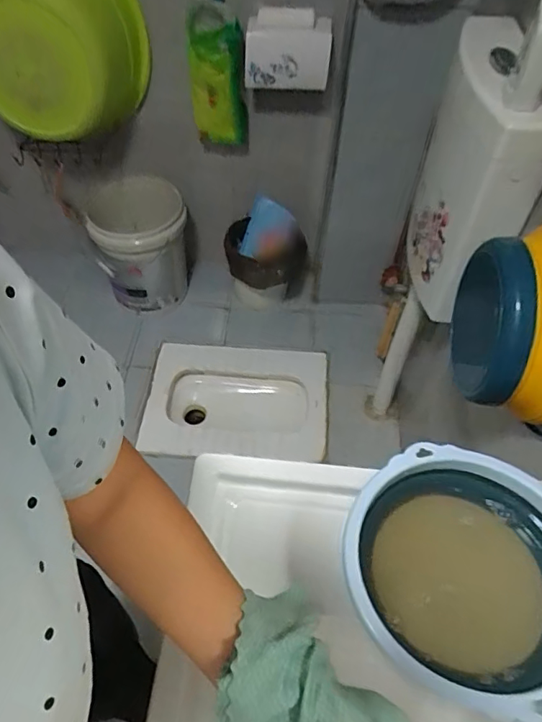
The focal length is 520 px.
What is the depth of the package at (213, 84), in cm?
140.4
